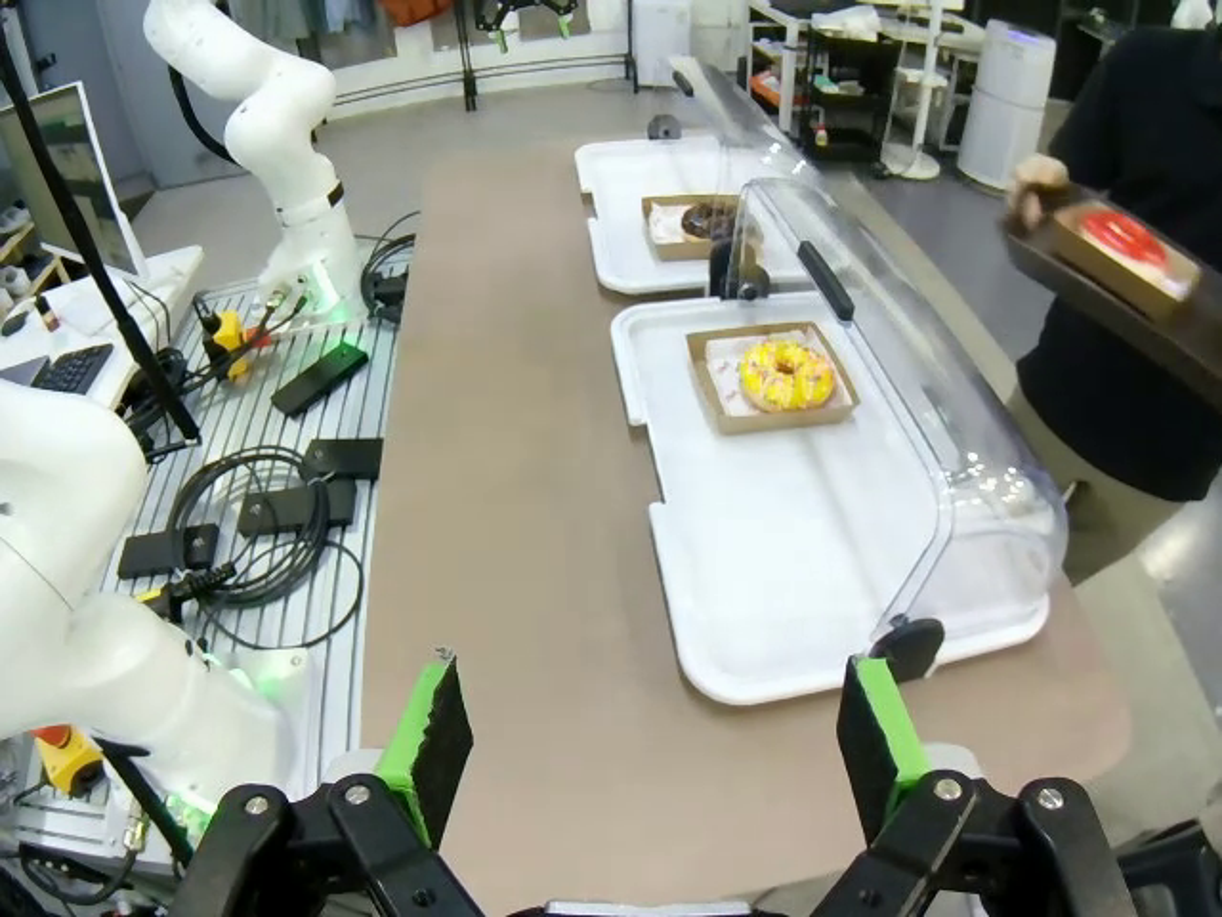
the yellow donut measured width - 9.2 cm.
the yellow donut camera depth - 65.0 cm.
